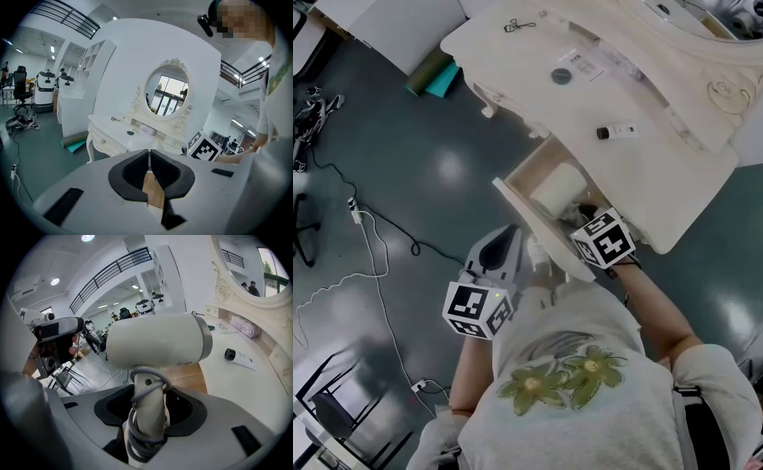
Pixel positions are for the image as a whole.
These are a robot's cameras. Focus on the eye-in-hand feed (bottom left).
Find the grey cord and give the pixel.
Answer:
(137,432)

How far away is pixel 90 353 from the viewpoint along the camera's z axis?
10.061 ft

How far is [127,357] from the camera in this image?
7.6 centimetres

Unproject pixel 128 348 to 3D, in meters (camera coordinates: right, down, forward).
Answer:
(-0.022, -0.004, 0.072)

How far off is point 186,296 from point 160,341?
53.96 inches

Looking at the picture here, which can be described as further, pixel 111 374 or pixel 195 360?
pixel 111 374

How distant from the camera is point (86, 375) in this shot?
1793 millimetres

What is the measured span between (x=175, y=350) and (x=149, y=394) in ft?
0.184

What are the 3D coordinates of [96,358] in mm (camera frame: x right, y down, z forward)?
(-2065, 260, 2373)

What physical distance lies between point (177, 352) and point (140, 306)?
9.288 feet

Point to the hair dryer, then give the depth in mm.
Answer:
(156, 342), 70 mm

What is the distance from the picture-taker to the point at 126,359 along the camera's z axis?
77 mm

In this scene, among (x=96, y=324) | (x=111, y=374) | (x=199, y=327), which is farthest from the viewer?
(x=96, y=324)

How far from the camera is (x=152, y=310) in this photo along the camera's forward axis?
240.2 cm

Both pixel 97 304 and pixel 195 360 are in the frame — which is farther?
pixel 97 304

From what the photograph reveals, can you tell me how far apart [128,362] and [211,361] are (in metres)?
0.233

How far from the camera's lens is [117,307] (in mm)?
4150

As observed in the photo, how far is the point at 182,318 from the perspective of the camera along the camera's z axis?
2.86 inches

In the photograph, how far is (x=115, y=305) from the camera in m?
4.069
